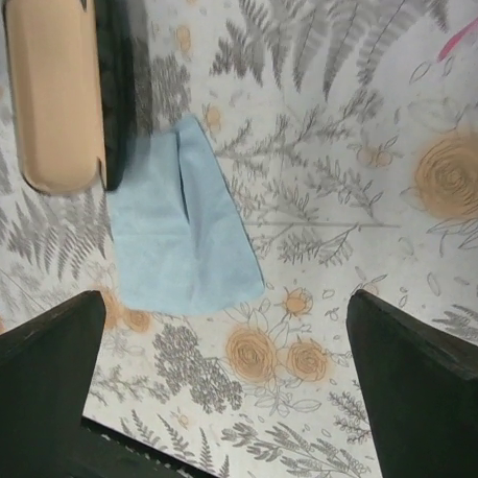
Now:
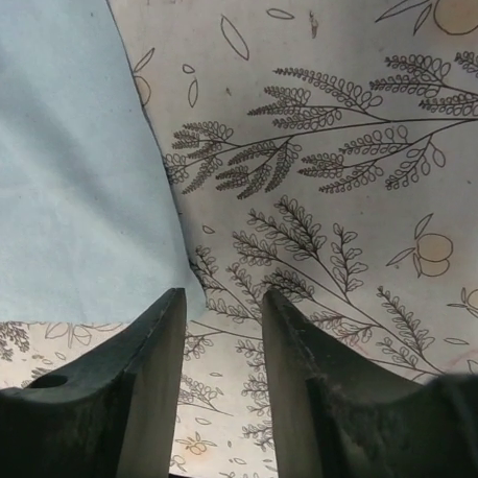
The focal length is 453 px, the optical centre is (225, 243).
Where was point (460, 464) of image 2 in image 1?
on the gripper
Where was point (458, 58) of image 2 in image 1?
out of view
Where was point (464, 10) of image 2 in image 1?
out of view
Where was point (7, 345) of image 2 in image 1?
[224, 403]
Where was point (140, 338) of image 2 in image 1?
on the gripper
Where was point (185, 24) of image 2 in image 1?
[408, 270]
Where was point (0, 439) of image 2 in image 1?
on the gripper
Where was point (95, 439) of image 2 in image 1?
on the gripper
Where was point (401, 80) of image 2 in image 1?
out of view
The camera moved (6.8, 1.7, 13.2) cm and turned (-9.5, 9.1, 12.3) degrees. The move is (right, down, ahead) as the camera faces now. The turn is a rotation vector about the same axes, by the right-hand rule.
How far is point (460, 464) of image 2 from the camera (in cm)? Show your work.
Same point in image 1: it moves with the camera, so can't triangulate
Depth by eye: about 3.0 cm
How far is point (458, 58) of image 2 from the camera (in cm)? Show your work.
Same point in image 1: out of view, so can't triangulate
Depth by eye: about 10.7 cm
